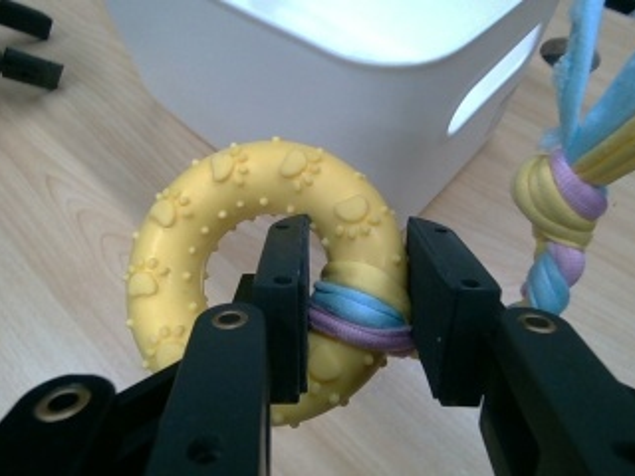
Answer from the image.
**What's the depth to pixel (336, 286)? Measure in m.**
0.094 meters or so.

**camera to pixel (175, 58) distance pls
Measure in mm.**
That's 248 millimeters.

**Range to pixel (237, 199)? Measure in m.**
Its depth is about 0.106 meters.

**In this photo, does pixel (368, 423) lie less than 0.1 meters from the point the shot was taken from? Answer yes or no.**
no

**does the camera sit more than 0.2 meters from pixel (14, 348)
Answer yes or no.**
yes

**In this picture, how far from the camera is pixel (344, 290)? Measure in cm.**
It's 9.3 centimeters away.

